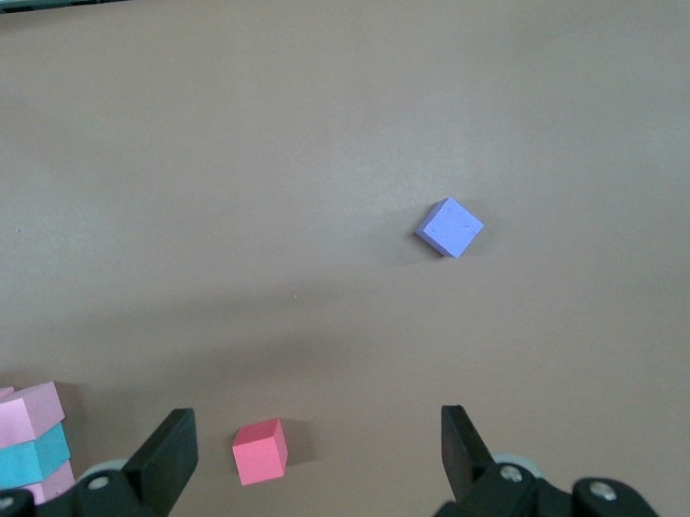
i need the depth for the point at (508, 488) 9.8 cm
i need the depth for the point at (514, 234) 62.0 cm
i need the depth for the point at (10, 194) 60.2 cm
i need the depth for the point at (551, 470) 64.5 cm
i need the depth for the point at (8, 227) 60.5 cm
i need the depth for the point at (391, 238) 61.7 cm
